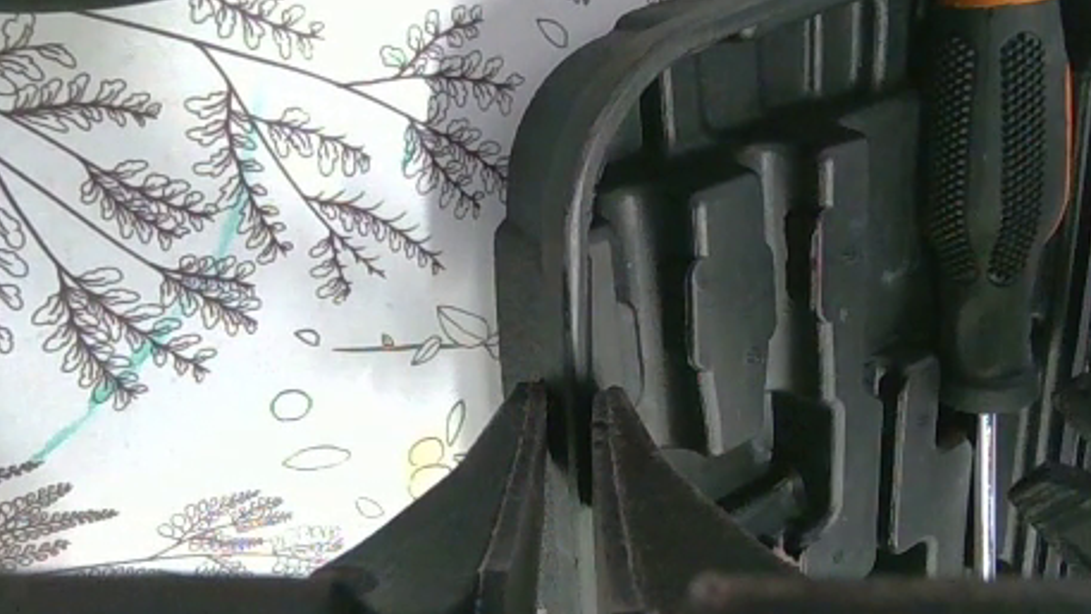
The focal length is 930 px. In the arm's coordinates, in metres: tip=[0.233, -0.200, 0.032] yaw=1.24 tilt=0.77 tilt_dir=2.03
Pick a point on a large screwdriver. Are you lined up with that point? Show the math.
Large screwdriver: pixel (999, 68)
Where the gripper would land if lowered straight down: (492, 354)
Gap right in the image ≈ 0.097 m
Gap up in the image ≈ 0.047 m
Image right, in the arm's axes = (cos(yaw), sin(yaw)) = (cos(1.24), sin(1.24)) = (0.325, 0.946)
Image up, in the arm's axes = (-sin(yaw), cos(yaw)) = (-0.946, 0.325)
Move = gap right * image right + gap up * image up = 0.097 * (0.325, 0.946) + 0.047 * (-0.946, 0.325) = (-0.013, 0.107) m
New position = tip + move = (0.233, -0.200) + (-0.013, 0.107) = (0.220, -0.093) m
Length of the move = sqrt((-0.013)^2 + 0.107^2) = 0.108 m
Lined up (within 0.02 m)? 0.108 >= 0.02, so no
